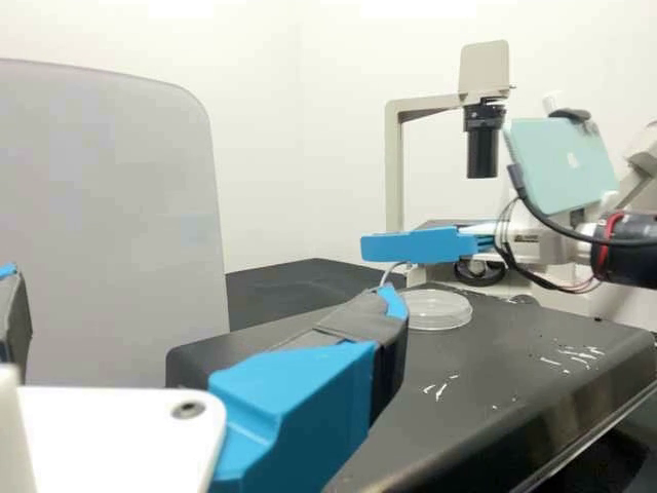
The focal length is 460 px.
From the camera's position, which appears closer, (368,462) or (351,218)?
(368,462)

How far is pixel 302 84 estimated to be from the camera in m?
1.133

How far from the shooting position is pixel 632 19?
66.3cm

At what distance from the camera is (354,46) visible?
1012 millimetres

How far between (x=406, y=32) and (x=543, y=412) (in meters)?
0.831

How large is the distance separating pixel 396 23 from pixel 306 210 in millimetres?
474

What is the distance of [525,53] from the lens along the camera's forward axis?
773 millimetres

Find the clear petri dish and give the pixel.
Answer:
[436,309]

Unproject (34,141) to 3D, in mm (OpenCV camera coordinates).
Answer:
(-200, -73, 319)

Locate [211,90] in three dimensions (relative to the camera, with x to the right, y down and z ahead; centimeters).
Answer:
(-24.5, -33.8, 99.1)

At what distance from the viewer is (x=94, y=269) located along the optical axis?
347 millimetres

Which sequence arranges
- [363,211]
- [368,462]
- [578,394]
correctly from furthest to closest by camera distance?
1. [363,211]
2. [578,394]
3. [368,462]

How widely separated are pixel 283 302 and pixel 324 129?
492mm

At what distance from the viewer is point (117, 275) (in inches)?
14.11

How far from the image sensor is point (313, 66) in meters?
1.101

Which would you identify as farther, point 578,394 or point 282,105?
point 282,105

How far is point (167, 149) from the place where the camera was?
0.380 metres

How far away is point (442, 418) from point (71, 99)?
12.92 inches
